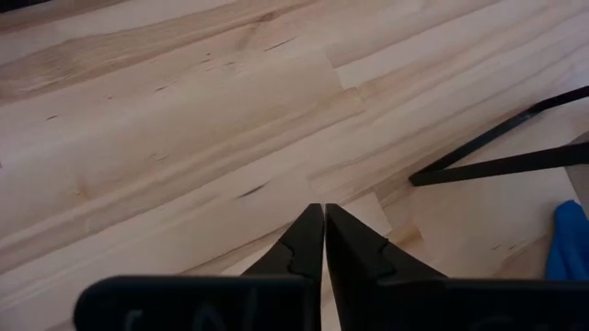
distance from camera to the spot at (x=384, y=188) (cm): 27.9
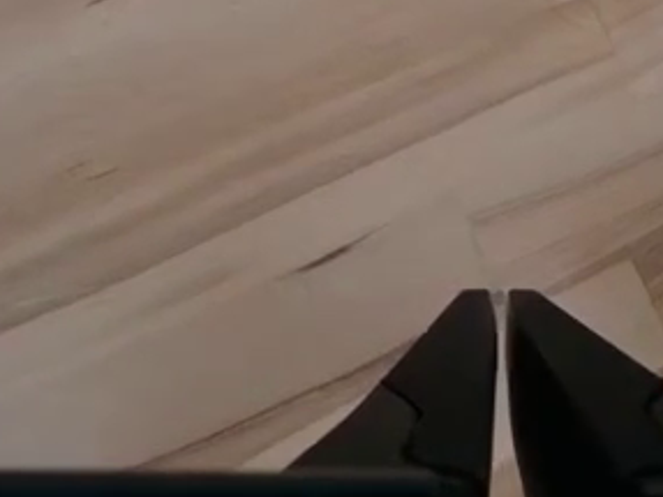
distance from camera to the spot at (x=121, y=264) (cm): 24.6
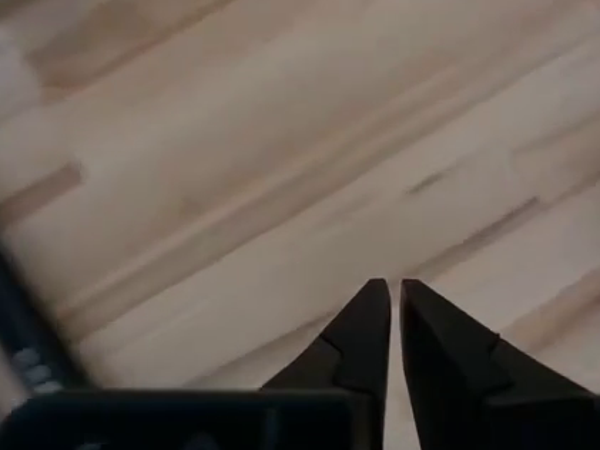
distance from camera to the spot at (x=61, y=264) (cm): 25.6
